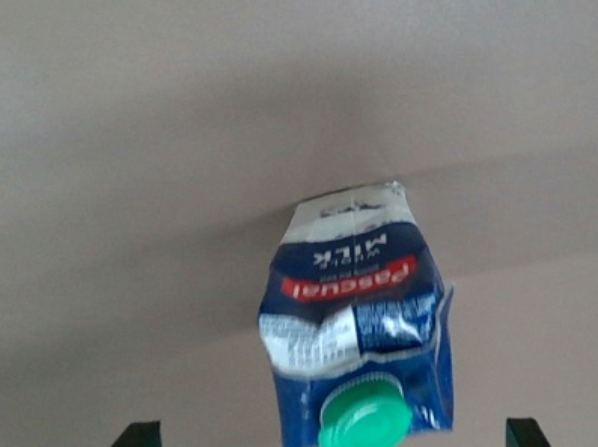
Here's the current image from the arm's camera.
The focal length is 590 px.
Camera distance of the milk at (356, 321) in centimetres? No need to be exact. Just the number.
20
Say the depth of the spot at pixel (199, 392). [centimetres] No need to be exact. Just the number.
45
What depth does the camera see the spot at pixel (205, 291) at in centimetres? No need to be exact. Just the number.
42
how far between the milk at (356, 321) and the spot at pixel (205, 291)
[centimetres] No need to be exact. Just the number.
24
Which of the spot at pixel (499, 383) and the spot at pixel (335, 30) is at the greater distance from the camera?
spot at pixel (499, 383)
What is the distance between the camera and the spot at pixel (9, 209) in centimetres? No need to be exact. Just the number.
42
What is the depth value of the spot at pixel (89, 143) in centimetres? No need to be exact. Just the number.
40
